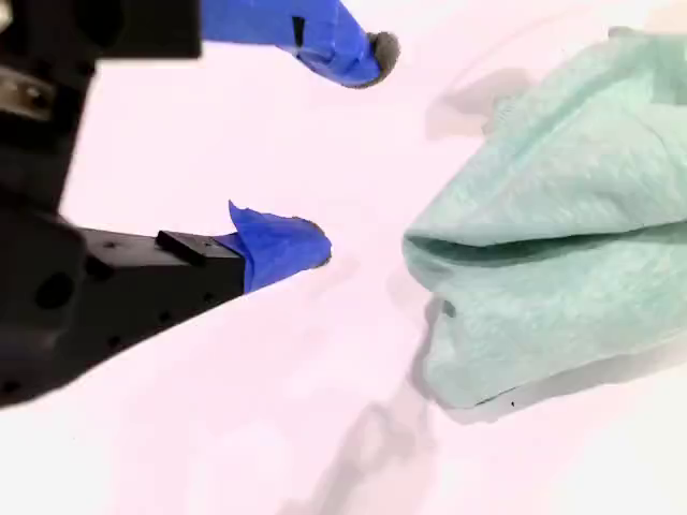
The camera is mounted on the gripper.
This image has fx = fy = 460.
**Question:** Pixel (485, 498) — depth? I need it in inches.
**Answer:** It's roughly 6.5 inches from the lens.

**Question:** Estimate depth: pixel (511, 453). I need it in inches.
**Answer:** Pixel (511, 453) sits about 6.6 inches away.

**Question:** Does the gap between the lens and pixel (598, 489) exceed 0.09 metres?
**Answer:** Yes.

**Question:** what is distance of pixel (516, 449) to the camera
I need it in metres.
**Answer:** Roughly 0.166 metres from the viewpoint.

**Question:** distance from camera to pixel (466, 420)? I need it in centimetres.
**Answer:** The camera is 18.0 centimetres from pixel (466, 420).

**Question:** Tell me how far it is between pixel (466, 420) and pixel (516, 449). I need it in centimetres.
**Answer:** About 2.1 centimetres, straight-line.

